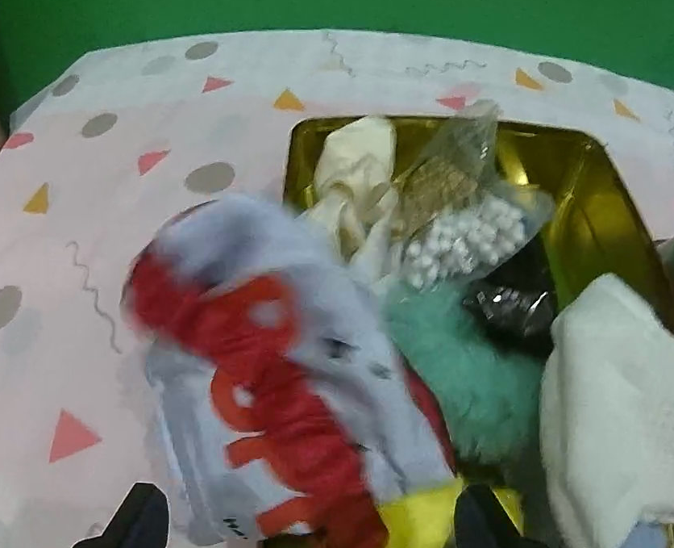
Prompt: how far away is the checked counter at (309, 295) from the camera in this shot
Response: Can't see any checked counter

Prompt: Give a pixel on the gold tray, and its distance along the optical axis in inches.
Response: (597, 194), 10.0 inches

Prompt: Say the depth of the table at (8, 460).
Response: 7.5 inches

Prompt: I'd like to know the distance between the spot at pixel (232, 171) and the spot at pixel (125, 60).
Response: 9.3 inches

